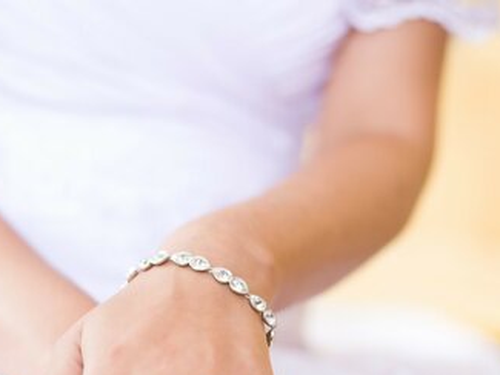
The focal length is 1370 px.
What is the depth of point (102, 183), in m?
0.817
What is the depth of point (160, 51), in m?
0.824
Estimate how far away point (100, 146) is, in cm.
82.3
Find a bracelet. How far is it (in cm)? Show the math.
Location: (217, 277)
Endpoints: (142, 258), (274, 314)
Size in pixels = √((274 - 142)² + (314 - 258)²) = 143 px
Actual size ≈ 6.1 cm
Distance from the camera = focal length · actual size / size in pixels = 1370 · 6.1 / 143 = 58.4 cm
